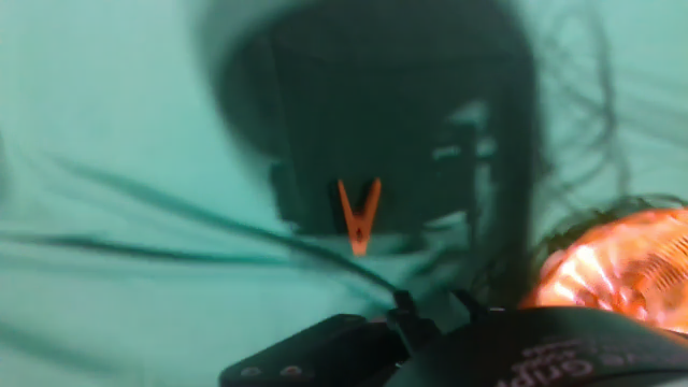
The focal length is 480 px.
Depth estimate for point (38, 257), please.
33.2 centimetres.
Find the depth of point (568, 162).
36.0 centimetres.
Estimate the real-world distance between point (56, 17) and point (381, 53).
19.5 centimetres.
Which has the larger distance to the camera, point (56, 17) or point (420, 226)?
Point (420, 226).
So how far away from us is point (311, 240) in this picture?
35.5 centimetres.
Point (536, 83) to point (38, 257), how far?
36.1 centimetres.
